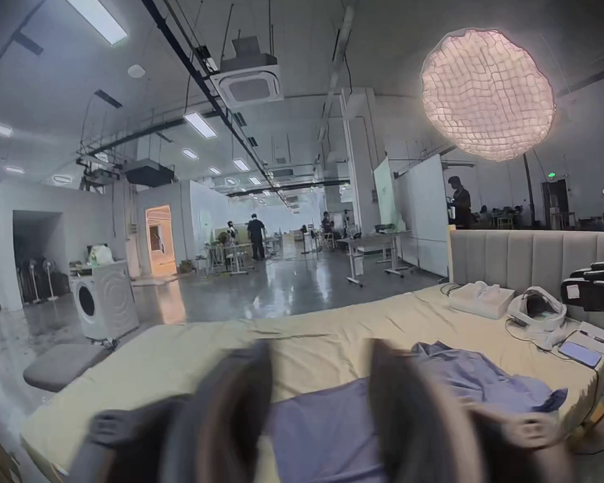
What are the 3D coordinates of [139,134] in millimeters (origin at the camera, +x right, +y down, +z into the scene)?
(-3922, -2487, 4356)

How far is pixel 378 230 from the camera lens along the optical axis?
406.7cm

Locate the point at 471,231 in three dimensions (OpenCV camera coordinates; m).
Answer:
(0.973, -0.057, 1.108)

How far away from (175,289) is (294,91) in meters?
6.204

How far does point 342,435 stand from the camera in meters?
0.398

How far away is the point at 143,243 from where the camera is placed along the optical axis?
6829 mm

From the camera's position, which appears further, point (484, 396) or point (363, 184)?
point (363, 184)

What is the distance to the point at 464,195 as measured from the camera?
3716mm

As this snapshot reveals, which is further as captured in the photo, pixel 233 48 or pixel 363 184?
pixel 363 184

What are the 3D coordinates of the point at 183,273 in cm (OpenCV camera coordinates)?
(-369.5, 99.5, 666.5)

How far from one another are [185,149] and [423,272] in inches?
312.79

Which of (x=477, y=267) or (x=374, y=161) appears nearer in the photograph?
(x=477, y=267)

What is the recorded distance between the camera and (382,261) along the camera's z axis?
5140mm

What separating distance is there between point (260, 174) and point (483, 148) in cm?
767.8

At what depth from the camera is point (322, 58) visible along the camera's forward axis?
4.610 meters

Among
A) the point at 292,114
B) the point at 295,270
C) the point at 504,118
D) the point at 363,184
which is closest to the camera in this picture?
the point at 504,118

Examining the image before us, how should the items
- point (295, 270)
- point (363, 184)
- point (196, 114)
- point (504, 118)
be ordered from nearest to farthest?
point (504, 118) → point (196, 114) → point (295, 270) → point (363, 184)

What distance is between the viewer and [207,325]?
1.217 metres

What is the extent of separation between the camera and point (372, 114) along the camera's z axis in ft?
20.302

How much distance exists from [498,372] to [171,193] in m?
8.347

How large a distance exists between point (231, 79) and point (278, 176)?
17.940 feet

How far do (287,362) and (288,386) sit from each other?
14.3 cm

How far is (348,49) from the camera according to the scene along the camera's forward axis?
167.48 inches
